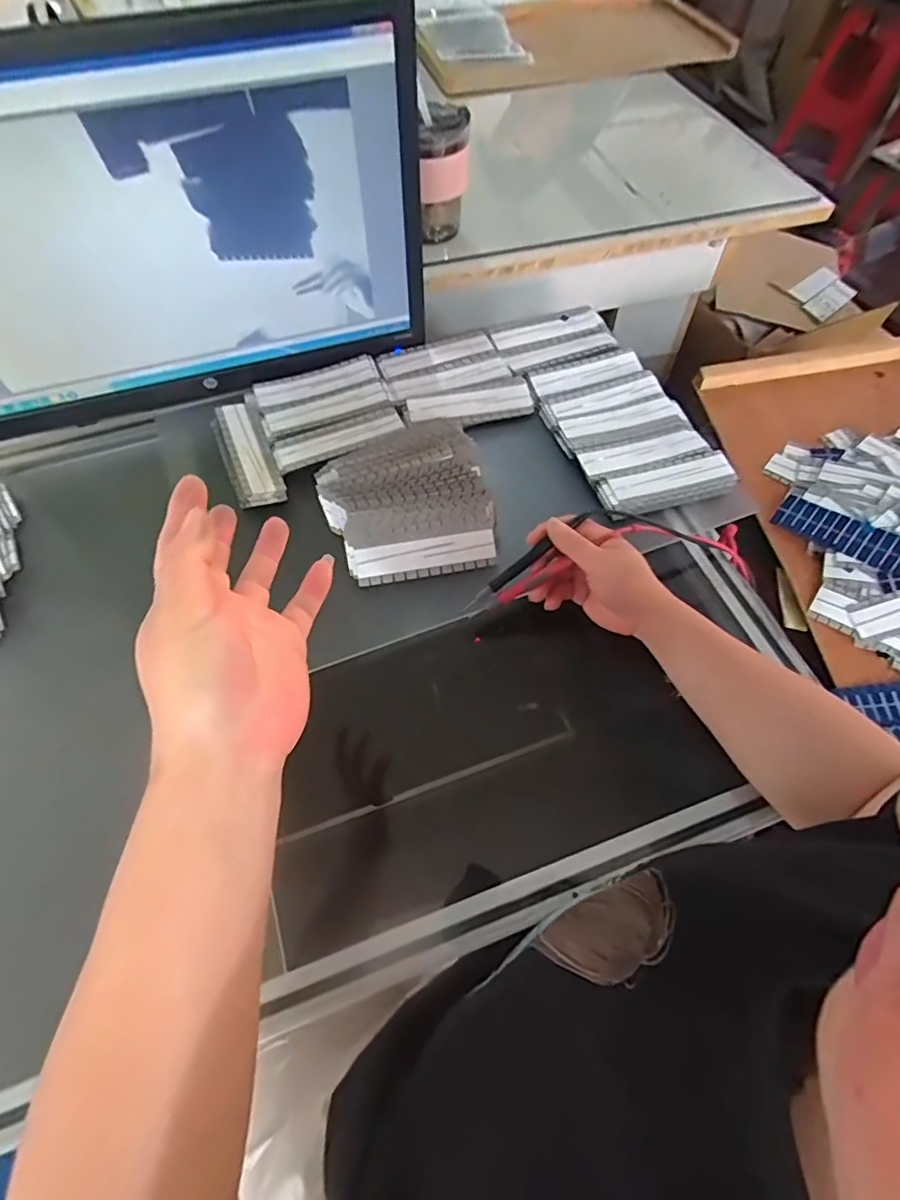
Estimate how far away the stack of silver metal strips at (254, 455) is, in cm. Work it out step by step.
Edge pixels: (226, 403), (267, 506)
Actual span ~ 10.9 cm
Span in pixels = sqrt((267 - 226)**2 + (506 - 403)**2) = 111 px
Focal length ~ 570 px
Depth = focal length * actual span / span in pixels = 570 * 10.9 / 111 = 56.0 cm
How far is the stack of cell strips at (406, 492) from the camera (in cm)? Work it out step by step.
Edge pixels: (331, 531), (483, 479)
Actual span ~ 14.7 cm
Span in pixels = sqrt((483 - 331)**2 + (531 - 479)**2) = 161 px
Depth = focal length * actual span / span in pixels = 570 * 14.7 / 161 = 52.0 cm
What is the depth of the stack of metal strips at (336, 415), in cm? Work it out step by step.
Edge pixels: (262, 432), (388, 390)
Actual span ~ 14.0 cm
Span in pixels = sqrt((388 - 262)**2 + (432 - 390)**2) = 133 px
Depth = focal length * actual span / span in pixels = 570 * 14.0 / 133 = 60.0 cm
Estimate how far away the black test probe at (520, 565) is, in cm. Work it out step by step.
Edge pixels: (465, 615), (589, 513)
Actual span ~ 13.4 cm
Span in pixels = sqrt((589 - 465)**2 + (615 - 513)**2) = 161 px
Depth = focal length * actual span / span in pixels = 570 * 13.4 / 161 = 47.4 cm
